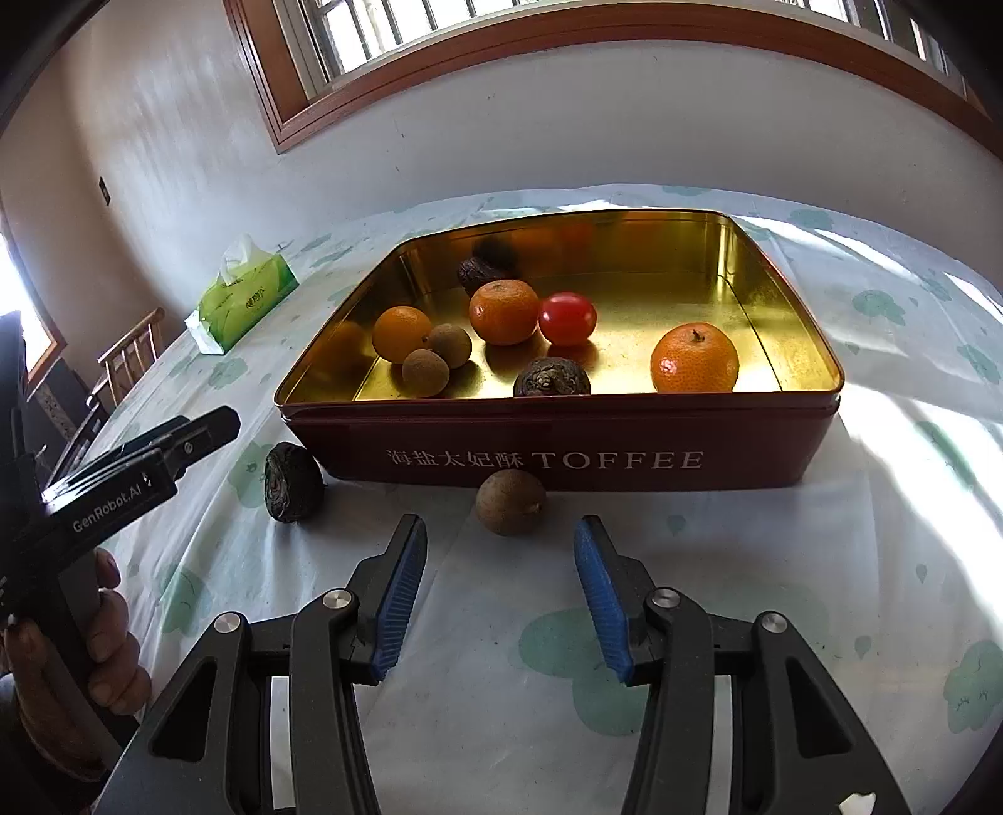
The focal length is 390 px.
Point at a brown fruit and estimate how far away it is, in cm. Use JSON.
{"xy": [509, 503], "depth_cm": 13.0}
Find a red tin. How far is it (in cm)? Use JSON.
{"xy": [564, 452], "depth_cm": 13.1}
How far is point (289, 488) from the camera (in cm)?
15.1
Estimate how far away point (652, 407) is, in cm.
10.9
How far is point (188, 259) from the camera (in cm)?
112.1
